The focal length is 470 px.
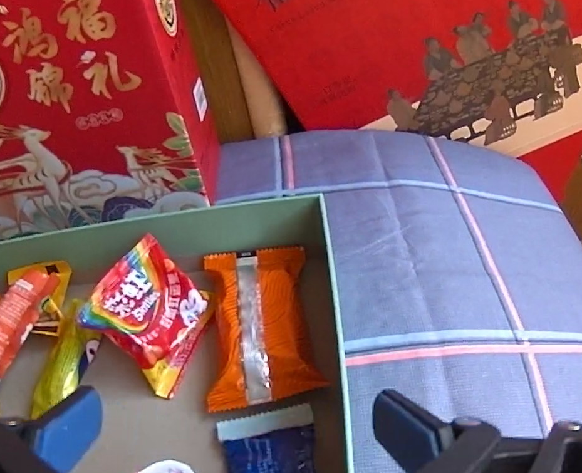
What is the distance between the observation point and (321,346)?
27.8 cm

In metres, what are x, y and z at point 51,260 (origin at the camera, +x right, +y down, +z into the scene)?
(-0.188, 0.016, 0.333)

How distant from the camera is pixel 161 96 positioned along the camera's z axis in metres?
0.322

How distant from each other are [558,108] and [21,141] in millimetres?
555

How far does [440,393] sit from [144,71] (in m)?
0.288

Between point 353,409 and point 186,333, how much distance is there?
115 millimetres

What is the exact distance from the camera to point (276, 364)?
0.256 m

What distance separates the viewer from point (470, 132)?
48.9 centimetres

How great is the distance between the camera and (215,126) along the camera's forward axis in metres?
0.485

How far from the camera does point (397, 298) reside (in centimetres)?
30.8

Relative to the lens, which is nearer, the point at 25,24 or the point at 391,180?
the point at 25,24

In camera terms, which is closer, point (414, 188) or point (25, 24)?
point (25, 24)

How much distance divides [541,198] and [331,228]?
0.239 metres

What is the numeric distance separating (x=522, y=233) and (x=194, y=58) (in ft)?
1.094

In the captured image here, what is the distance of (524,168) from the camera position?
1.561ft

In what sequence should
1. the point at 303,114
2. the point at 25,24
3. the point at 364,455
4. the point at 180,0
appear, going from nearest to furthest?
1. the point at 364,455
2. the point at 25,24
3. the point at 180,0
4. the point at 303,114

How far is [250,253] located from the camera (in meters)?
0.330

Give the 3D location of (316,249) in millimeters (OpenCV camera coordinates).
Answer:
(18, 9, 332)

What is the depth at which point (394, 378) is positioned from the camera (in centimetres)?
26.4

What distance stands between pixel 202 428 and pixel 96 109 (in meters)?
0.241

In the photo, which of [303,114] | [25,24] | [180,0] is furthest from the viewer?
[303,114]

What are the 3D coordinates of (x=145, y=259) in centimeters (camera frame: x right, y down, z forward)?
(-9.7, 1.4, 30.2)

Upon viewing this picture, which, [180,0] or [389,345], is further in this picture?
[180,0]
